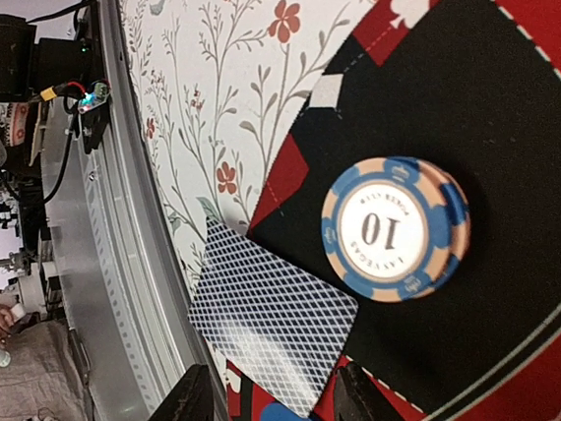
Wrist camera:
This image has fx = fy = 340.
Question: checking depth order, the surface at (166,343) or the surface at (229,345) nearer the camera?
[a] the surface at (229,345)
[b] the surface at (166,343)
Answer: a

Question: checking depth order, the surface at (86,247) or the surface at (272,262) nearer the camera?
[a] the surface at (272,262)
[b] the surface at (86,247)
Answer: a

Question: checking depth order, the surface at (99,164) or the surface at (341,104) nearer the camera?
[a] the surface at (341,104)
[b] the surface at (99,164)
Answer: a

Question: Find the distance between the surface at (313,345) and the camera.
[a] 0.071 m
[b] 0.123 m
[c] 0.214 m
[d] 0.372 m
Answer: b

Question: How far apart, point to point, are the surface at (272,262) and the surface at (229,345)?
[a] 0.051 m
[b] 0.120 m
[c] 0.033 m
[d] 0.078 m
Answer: a

